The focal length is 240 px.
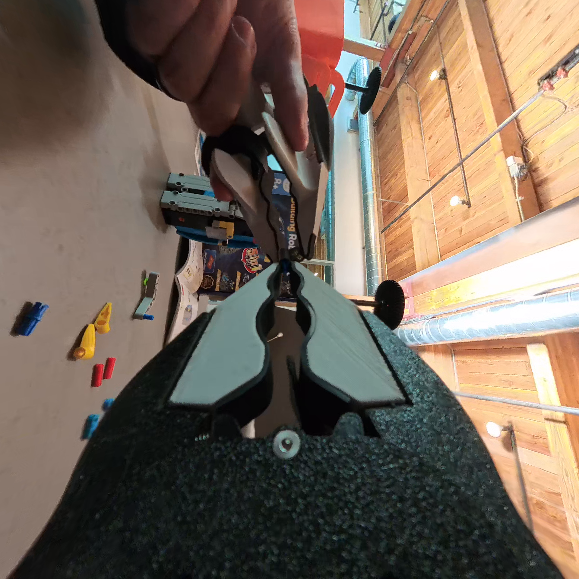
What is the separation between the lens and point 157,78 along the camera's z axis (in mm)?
136

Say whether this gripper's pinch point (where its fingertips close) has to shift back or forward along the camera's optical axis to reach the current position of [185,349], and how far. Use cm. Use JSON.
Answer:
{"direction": "back", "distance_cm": 7.3}

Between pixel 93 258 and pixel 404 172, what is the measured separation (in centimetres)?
524.6

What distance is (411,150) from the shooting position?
13.005 ft

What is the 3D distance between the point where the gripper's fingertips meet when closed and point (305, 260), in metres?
4.351

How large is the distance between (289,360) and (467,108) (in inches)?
174.53

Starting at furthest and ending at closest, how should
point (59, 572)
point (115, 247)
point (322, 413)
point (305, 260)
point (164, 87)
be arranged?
point (305, 260), point (115, 247), point (164, 87), point (322, 413), point (59, 572)

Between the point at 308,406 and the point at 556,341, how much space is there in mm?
2728

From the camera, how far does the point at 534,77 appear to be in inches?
99.32

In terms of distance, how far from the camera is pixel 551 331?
154.3cm

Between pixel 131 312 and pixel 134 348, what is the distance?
0.038 metres

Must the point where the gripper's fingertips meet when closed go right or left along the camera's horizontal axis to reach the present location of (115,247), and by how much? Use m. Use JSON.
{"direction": "left", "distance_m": 0.132}

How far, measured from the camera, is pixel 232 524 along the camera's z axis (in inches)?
1.62

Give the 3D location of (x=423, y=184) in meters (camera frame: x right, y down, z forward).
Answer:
(2.114, -1.653, 3.832)

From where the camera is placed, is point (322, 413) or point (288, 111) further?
point (288, 111)

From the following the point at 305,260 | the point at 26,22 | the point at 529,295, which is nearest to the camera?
the point at 26,22

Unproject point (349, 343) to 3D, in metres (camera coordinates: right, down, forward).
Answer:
(0.020, 0.018, 0.081)

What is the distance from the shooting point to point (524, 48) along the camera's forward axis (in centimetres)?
263.3

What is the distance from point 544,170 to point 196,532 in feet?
11.803

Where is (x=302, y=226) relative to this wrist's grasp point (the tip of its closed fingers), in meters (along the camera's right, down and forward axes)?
(0.009, -0.025, 0.001)

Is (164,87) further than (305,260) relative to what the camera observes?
No

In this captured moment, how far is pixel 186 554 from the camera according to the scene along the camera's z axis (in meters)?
0.038

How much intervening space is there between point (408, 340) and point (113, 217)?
3048 mm

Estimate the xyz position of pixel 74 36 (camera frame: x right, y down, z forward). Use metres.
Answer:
(-0.111, -0.130, 0.125)

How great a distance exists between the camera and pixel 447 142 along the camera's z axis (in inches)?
140.95

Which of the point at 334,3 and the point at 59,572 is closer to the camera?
the point at 59,572

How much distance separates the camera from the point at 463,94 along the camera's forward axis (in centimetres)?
332.0
